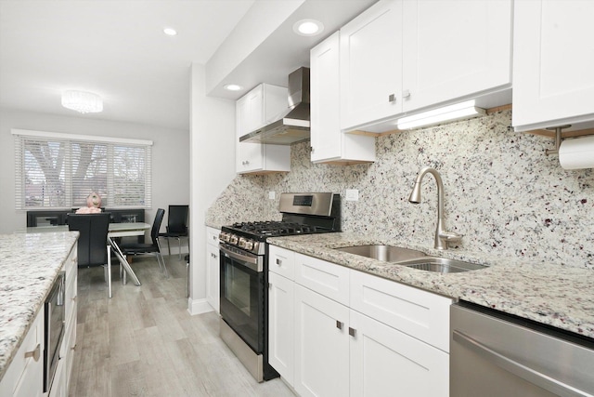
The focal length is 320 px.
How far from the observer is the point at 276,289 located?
1.94 meters

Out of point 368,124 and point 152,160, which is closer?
point 368,124

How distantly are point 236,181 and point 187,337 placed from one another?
5.24 ft

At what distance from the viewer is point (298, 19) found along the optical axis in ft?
6.08

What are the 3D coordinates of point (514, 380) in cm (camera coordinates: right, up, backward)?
(55, -46, -80)

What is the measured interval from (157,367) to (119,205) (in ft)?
14.4

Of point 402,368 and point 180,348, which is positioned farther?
point 180,348

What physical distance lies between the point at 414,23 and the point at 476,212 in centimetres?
92

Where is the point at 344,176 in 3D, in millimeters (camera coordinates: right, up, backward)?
(362, 169, -2408)

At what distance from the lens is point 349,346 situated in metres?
1.37

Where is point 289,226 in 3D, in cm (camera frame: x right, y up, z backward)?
(-6, -22, -251)

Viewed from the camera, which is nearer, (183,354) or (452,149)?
(452,149)

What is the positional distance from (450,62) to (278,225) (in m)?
1.70

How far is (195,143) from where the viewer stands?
3.23 meters

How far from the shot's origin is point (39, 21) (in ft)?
8.04

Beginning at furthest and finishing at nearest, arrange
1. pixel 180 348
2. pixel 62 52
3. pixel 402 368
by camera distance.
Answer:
pixel 62 52
pixel 180 348
pixel 402 368

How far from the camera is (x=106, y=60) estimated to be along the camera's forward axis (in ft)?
10.4

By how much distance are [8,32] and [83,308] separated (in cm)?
262

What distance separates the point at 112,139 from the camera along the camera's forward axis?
5.68m

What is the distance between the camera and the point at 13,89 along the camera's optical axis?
13.1 ft

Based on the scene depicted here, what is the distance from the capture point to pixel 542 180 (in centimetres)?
130

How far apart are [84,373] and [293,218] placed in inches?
72.4

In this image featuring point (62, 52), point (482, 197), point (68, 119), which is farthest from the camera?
point (68, 119)
